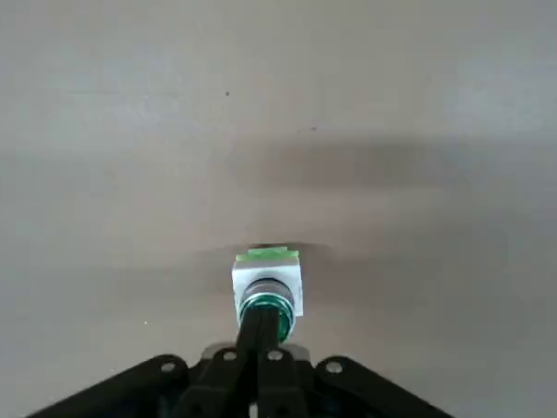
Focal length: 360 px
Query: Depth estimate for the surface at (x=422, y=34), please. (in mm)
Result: ~205 millimetres
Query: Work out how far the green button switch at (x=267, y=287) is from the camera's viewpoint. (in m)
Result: ~0.179 metres
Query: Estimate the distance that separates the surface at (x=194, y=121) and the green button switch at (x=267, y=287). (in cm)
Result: ~10.8 centimetres
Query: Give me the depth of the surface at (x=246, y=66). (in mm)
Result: ~208 millimetres
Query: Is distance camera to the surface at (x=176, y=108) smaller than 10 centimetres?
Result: no
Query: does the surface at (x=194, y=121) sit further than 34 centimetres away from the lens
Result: no
